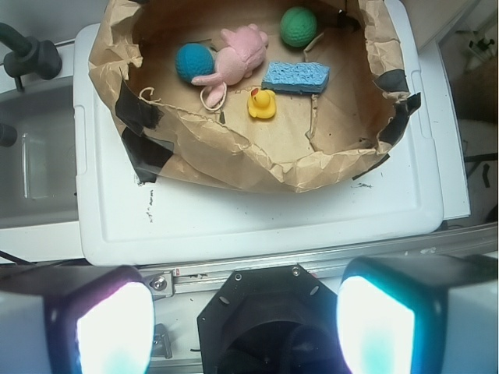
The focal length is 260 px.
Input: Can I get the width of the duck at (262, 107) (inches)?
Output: Around 1.2 inches, I'd say.
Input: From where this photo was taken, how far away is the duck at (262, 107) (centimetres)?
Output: Somewhere near 27.5 centimetres.
